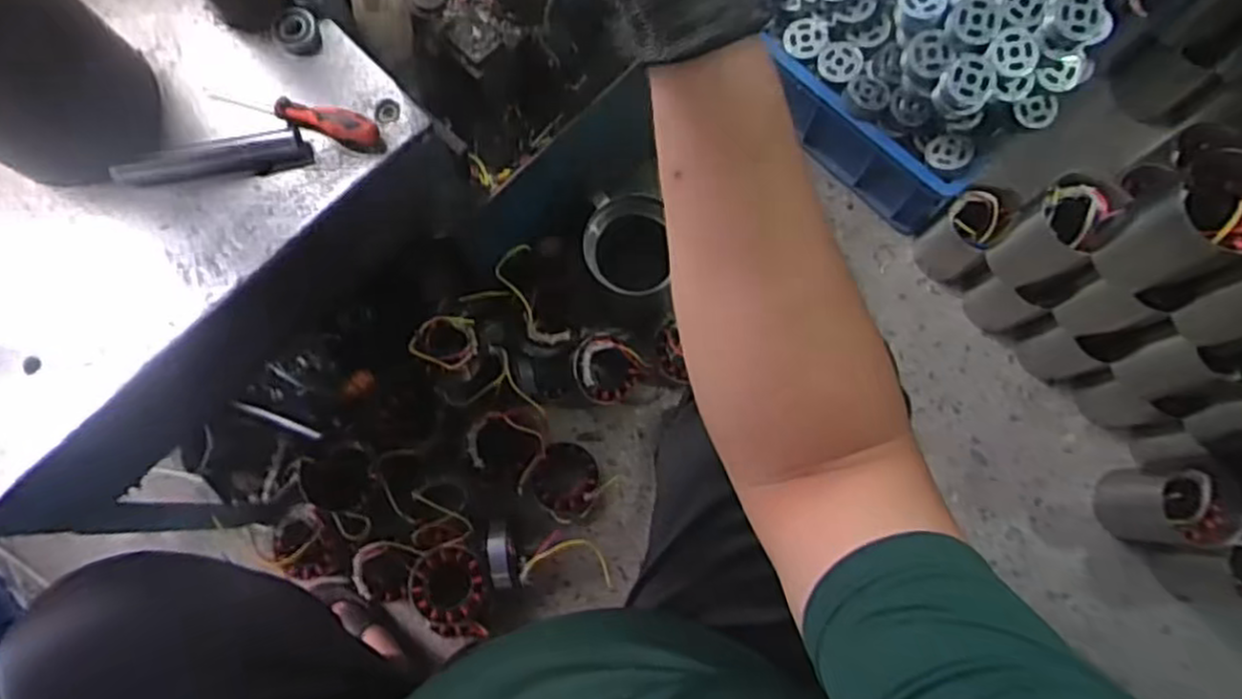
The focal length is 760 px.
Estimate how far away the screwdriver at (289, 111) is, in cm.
59.3
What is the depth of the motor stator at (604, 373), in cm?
96.0
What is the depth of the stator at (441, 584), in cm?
88.2
